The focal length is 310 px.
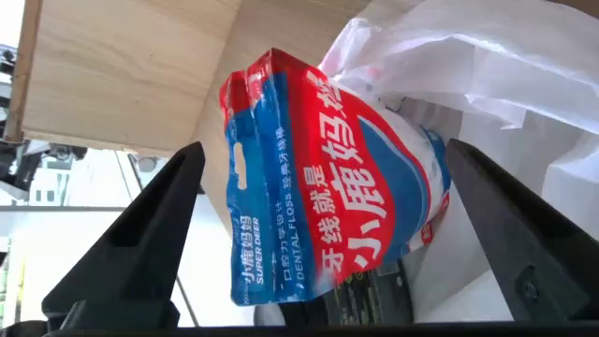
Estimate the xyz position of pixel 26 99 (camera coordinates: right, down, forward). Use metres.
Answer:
(-0.384, -0.092, 0.427)

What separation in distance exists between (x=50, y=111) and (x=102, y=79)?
0.290 ft

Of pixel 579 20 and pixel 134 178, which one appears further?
pixel 134 178

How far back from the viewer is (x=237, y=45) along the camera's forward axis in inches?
19.66

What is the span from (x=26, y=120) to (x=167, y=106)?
0.633 feet

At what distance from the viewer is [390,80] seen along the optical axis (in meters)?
0.224

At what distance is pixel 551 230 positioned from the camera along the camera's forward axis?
7.6 centimetres

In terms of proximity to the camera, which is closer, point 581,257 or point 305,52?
point 581,257

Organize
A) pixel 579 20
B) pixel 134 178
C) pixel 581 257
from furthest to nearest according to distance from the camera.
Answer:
pixel 134 178 > pixel 579 20 > pixel 581 257

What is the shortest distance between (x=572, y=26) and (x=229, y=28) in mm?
469

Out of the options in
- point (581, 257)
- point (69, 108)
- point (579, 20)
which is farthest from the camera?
point (69, 108)

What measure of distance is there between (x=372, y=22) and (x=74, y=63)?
0.428 meters

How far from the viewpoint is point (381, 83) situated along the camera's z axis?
23.1 centimetres

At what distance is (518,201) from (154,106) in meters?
0.546

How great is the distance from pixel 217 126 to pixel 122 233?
0.452 meters

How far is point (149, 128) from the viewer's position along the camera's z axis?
0.539 meters

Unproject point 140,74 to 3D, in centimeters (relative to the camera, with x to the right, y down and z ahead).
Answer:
(-25.1, -14.3, 48.2)

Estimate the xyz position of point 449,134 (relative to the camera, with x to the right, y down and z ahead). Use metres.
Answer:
(0.106, -0.022, 0.216)

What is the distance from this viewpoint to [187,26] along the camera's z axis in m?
0.477

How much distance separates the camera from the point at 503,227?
8.7cm

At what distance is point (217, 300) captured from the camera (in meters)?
1.709

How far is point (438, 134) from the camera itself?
0.220m
